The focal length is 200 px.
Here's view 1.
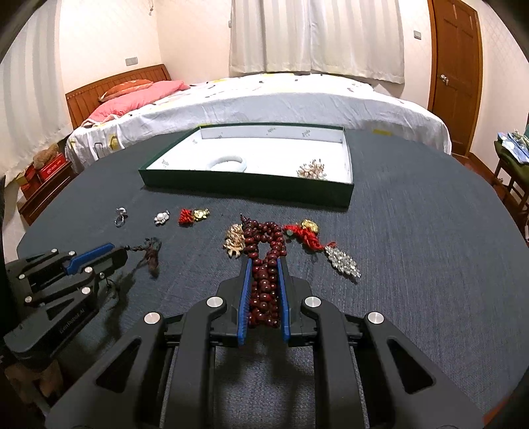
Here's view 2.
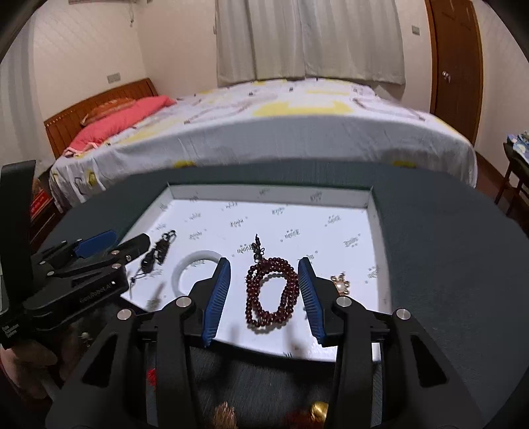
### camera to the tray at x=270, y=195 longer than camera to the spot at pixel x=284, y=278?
Yes.

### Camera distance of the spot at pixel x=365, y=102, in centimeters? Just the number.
53.6

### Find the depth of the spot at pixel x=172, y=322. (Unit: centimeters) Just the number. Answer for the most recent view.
6.3

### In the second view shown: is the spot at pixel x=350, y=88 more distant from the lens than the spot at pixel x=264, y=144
Yes.

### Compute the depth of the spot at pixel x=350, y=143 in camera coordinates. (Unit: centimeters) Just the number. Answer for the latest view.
40.6

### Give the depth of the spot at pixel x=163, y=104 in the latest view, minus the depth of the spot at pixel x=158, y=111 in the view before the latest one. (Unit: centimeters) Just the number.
63.5

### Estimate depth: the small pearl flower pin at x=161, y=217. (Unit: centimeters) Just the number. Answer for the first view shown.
23.7

